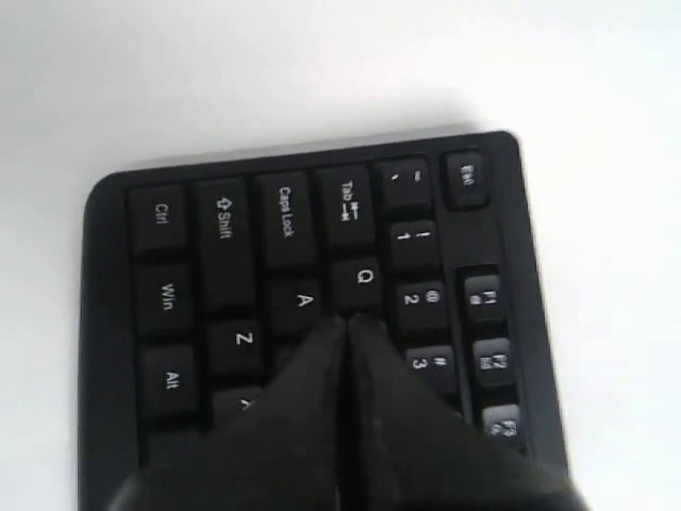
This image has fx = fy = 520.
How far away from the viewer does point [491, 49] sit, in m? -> The camera is 0.19 m from point [491, 49].
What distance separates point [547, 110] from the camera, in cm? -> Somewhere near 19 cm.
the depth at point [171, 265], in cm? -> That's 16 cm.
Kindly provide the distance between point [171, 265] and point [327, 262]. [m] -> roughly 0.05 m
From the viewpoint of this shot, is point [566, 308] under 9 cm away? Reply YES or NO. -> NO
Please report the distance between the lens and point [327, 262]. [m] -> The camera is 0.16 m from point [327, 262].
